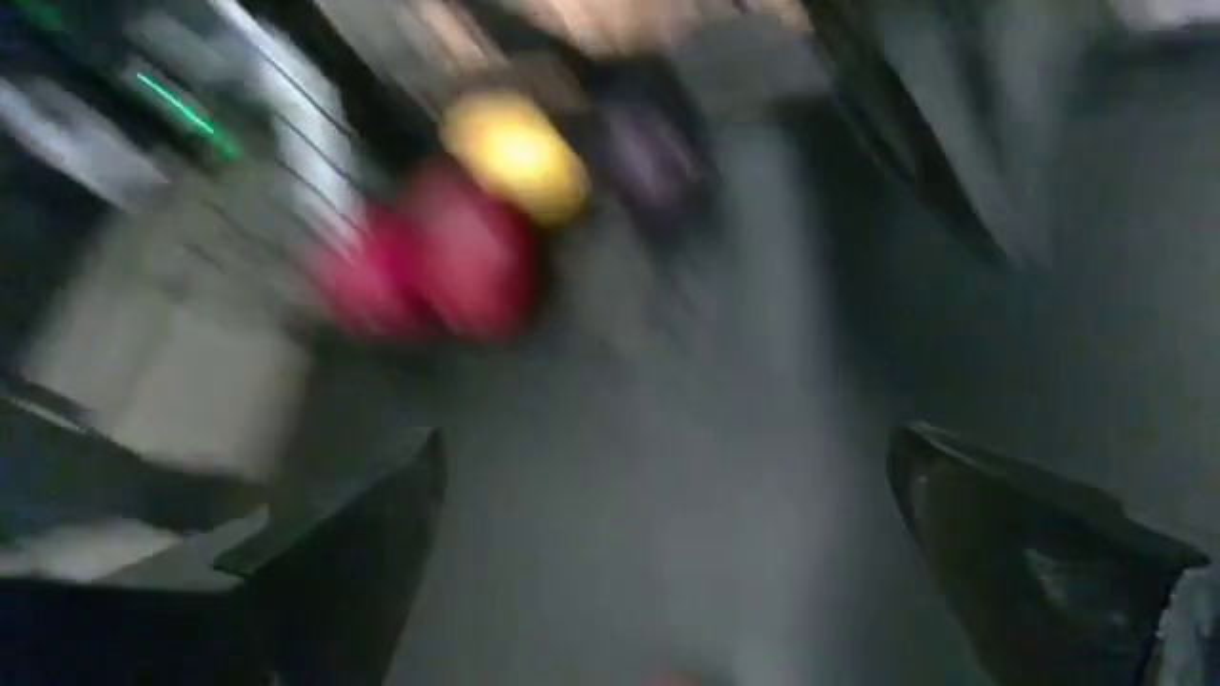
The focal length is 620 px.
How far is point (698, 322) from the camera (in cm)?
38.2
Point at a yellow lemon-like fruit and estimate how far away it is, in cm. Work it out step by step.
Pixel: (502, 140)
Edge pixels: (486, 188), (550, 123)
Span in the image = √((550 - 486)² + (188 - 123)²) = 91 px
Real span ≈ 6.5 cm
Distance from the camera = focal length · real span / span in the image = 620 · 6.5 / 91 = 44.3 cm
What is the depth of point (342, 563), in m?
0.07
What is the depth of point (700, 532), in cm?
33.3
